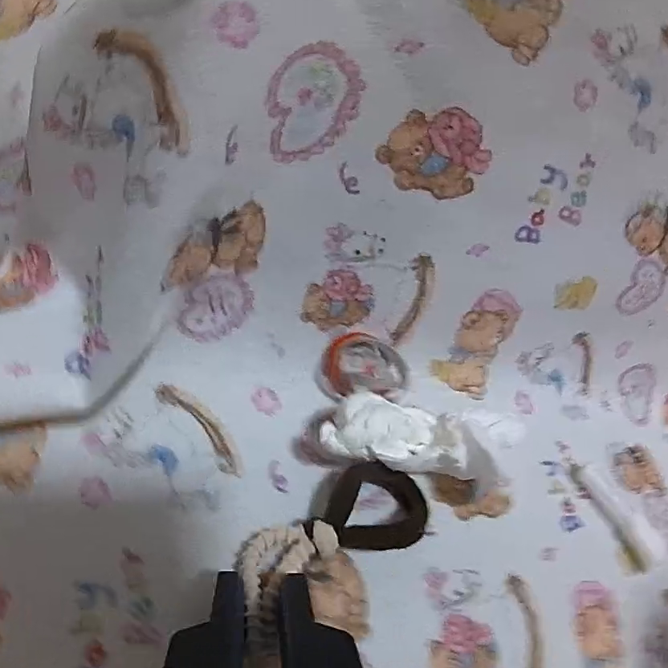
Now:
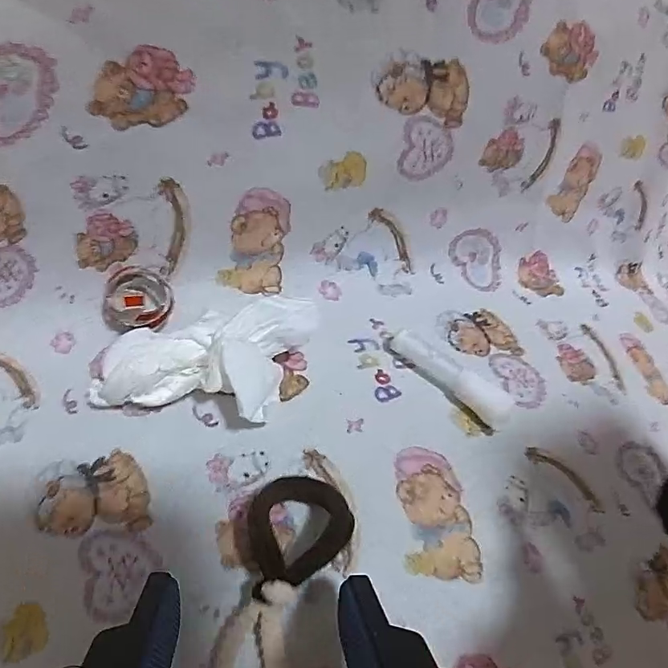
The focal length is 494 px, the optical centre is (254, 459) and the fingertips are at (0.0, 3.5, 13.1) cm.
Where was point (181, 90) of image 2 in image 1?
[475, 169]
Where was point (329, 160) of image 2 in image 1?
[567, 280]
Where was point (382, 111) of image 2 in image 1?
[624, 245]
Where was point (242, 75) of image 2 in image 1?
[531, 173]
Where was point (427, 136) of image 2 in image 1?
[648, 278]
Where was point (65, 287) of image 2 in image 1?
[277, 337]
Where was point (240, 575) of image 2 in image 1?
out of view
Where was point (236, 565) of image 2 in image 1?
out of view
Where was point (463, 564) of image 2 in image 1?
out of view
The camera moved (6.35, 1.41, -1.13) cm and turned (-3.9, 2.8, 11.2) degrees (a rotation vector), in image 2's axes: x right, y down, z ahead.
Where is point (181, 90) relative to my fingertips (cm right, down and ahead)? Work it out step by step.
Match in image 1: (475, 169)
Lens distortion: too large to triangulate
Estimated depth ≈ 12.4 cm
Right of the camera ≈ -2.3 cm
Down from the camera ≈ -11.8 cm
From the fingertips = (right, down, depth) - fingertips = (-2.3, -11.8, 12.4) - (0.0, 3.5, 13.1) = (-2.3, -15.3, -0.7) cm
If I closed now, would that point be between the fingertips? no
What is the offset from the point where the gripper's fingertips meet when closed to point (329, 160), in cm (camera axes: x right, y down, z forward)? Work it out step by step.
Match in image 1: (567, 280)
Lens distortion: too large to triangulate
Estimated depth ≈ 15.6 cm
Right of the camera ≈ 2.8 cm
Down from the camera ≈ -10.9 cm
From the fingertips = (right, down, depth) - fingertips = (2.8, -10.9, 15.6) - (0.0, 3.5, 13.1) = (2.8, -14.4, 2.5) cm
If I closed now, would that point be between the fingertips? no
